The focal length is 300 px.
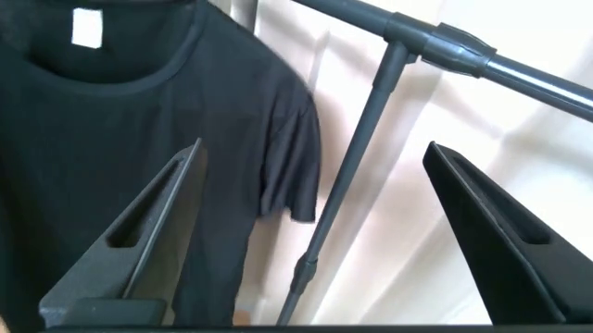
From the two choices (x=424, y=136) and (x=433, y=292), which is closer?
(x=424, y=136)

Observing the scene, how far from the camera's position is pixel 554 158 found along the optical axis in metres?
0.40

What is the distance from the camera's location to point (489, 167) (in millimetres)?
468

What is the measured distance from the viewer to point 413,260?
2.085 ft

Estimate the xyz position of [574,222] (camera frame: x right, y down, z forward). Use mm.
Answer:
(403, 86, 420)

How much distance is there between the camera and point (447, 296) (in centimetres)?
61.1

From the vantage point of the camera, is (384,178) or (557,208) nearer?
(557,208)

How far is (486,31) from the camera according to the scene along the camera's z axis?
1.221 ft

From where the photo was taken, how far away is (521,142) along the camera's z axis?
16.63 inches

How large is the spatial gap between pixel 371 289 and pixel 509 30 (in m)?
0.63

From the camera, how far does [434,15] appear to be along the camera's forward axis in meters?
0.39

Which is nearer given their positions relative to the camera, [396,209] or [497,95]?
[497,95]

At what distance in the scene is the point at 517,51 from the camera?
0.37m

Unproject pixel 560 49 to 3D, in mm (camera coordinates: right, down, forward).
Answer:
(309, -131, 341)

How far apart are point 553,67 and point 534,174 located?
0.16m

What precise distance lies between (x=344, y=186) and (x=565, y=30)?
0.31 metres

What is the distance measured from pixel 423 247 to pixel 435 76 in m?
0.35

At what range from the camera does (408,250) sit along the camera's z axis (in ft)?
2.06

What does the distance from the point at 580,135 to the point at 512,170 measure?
0.10m

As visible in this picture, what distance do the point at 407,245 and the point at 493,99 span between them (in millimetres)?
344

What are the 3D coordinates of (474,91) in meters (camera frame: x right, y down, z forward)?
(0.252, -0.099, 0.411)
